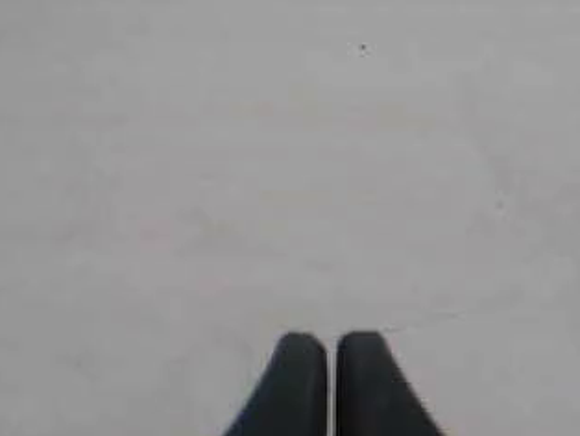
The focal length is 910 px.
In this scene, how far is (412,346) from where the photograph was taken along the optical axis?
1.121 ft

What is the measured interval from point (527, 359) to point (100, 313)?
0.529 feet

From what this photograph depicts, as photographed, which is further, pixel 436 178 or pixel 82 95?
pixel 82 95

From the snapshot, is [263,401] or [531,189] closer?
[263,401]

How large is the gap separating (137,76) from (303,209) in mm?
144

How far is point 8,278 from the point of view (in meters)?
0.370

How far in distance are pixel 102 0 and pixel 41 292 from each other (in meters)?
0.256

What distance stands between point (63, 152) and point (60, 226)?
0.182 ft

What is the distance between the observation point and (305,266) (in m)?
0.375

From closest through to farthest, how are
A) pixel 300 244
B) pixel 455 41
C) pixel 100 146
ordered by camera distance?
pixel 300 244
pixel 100 146
pixel 455 41

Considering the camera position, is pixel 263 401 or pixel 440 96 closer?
pixel 263 401

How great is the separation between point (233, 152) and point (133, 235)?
0.072 meters

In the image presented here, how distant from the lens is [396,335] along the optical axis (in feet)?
1.134

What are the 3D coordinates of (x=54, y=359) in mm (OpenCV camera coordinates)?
(-84, 50, 338)

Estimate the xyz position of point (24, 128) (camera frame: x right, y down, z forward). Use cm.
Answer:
(-12.9, -4.4, 45.1)

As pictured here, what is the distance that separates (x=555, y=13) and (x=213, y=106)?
0.772ft

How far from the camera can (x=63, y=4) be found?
1.825ft

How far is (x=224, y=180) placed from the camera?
420mm

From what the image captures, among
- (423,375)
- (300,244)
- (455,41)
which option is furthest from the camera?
(455,41)

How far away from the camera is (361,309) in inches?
14.05

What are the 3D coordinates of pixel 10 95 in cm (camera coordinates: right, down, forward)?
(-14.3, -6.3, 47.5)

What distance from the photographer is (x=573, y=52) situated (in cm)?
51.8

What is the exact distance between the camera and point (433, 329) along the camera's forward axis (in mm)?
348
